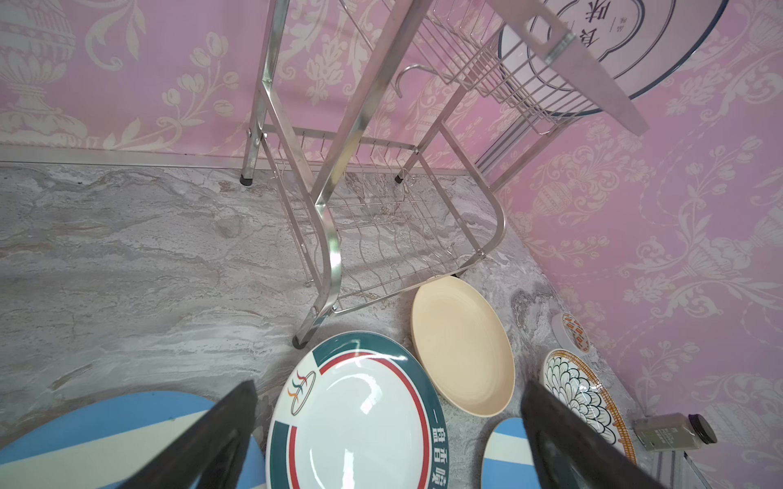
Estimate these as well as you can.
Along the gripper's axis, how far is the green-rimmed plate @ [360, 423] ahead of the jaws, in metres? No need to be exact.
~0.12 m

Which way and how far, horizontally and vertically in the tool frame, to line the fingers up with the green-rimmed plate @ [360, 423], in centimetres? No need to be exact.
left 3 cm, down 22 cm

